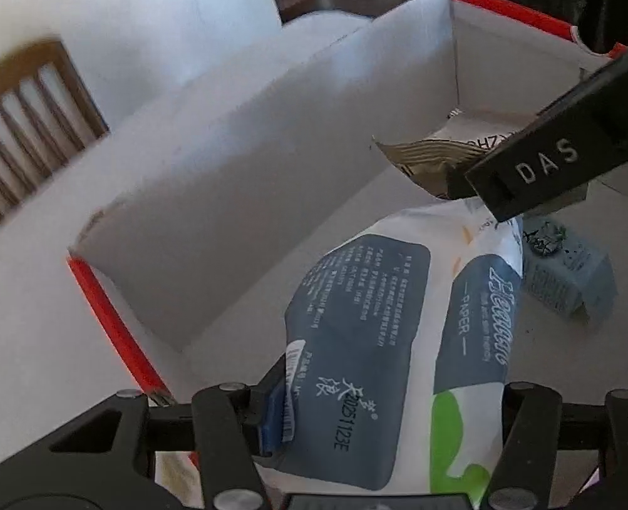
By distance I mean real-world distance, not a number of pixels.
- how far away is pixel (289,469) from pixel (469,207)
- Approximately 3.8in.
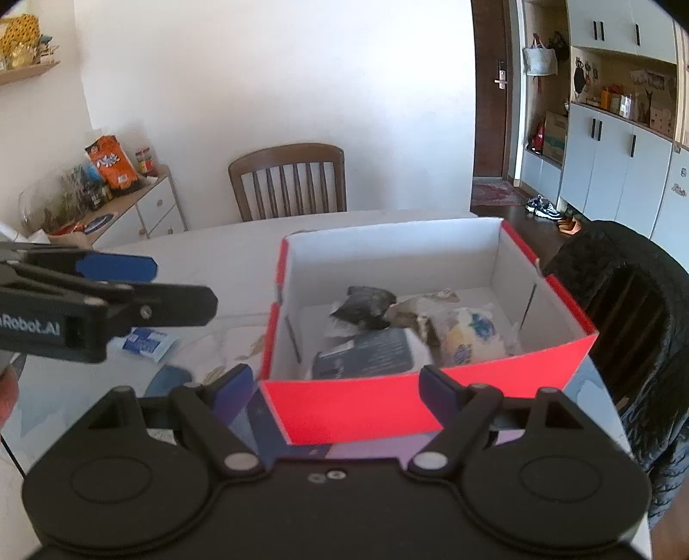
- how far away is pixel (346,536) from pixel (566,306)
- Approximately 11.6in.
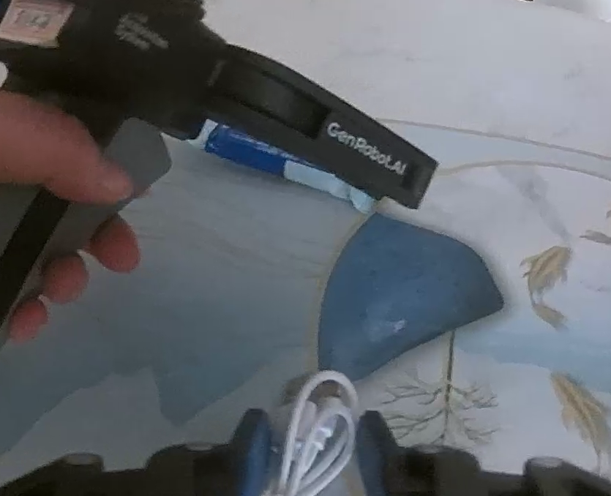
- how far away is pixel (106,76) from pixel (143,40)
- Approximately 0.5in.
